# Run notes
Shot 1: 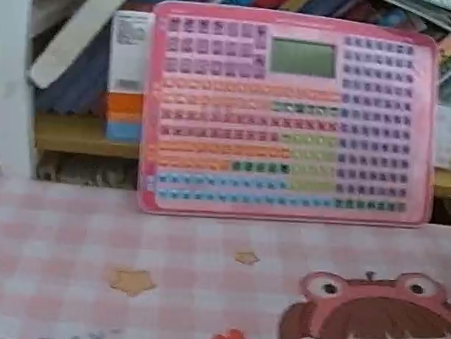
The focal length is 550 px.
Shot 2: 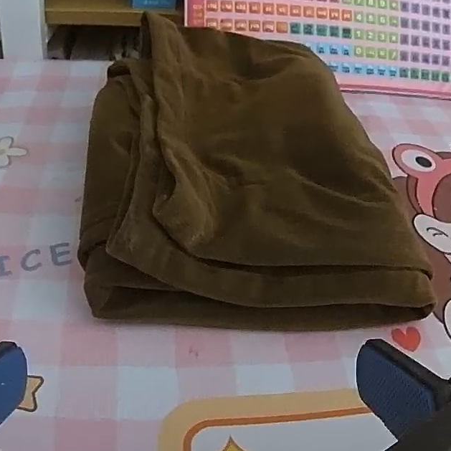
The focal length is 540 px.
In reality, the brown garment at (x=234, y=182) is 157 mm wide.
